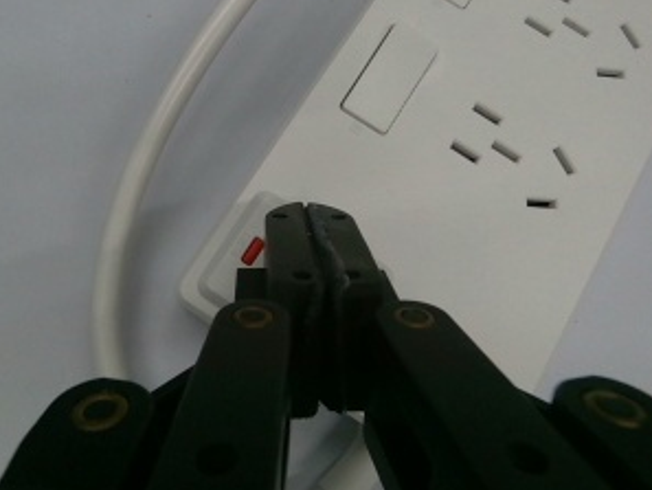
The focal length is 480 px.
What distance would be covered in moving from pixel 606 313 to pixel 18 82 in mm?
189

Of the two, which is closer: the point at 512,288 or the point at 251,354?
the point at 251,354

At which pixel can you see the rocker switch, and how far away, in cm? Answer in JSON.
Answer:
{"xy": [240, 251], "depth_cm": 10.9}

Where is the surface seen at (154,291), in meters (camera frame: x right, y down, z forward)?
(-0.048, 0.013, 0.129)

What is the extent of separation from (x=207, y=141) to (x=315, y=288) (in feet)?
0.26

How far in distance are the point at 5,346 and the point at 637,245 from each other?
7.40 inches

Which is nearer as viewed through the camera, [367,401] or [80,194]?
[367,401]

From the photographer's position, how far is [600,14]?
0.14 meters

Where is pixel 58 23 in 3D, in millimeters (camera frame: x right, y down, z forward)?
(-82, -68, 136)

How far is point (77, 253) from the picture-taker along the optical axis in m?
0.13

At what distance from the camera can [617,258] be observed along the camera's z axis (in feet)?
0.52

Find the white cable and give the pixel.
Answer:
(139, 187)

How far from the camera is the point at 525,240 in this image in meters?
0.12

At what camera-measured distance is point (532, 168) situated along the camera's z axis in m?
0.13

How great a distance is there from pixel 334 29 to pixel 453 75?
0.05 m

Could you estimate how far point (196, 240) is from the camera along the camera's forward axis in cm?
13.3

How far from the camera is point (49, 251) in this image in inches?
4.88

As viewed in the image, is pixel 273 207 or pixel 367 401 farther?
pixel 273 207

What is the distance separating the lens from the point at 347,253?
3.34 inches
